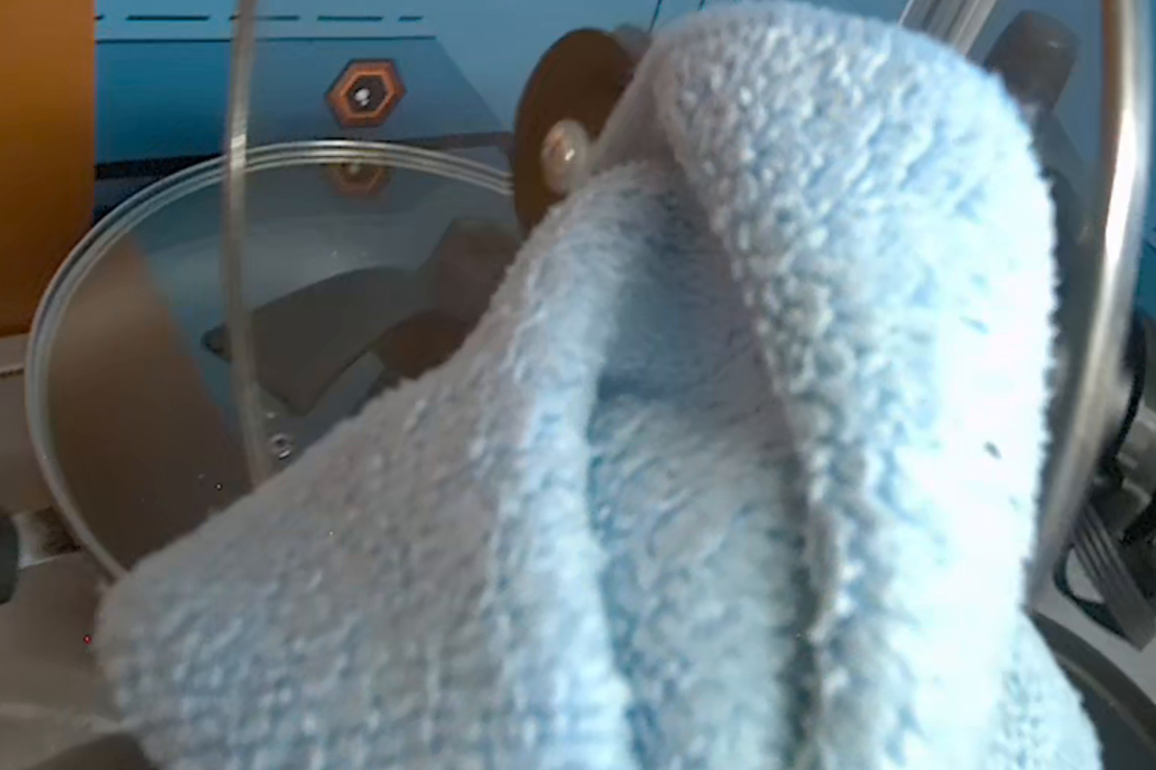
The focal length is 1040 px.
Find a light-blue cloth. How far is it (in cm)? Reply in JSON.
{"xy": [601, 709], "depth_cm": 6.8}
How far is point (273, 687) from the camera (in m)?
0.073
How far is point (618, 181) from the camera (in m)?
0.091
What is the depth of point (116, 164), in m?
0.513
